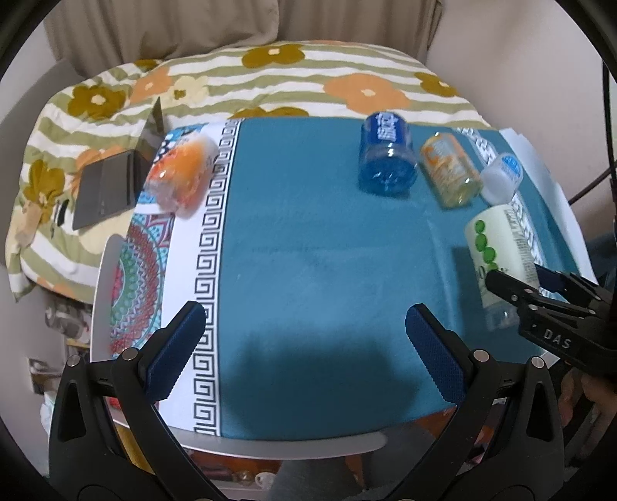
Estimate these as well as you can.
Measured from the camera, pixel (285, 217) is 24.7 cm away.
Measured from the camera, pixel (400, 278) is 22.0 cm away.
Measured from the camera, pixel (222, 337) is 19.0 cm away.
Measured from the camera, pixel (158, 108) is 51.6 cm away.
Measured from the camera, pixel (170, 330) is 7.9 cm away.
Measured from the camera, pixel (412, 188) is 26.9 cm away.
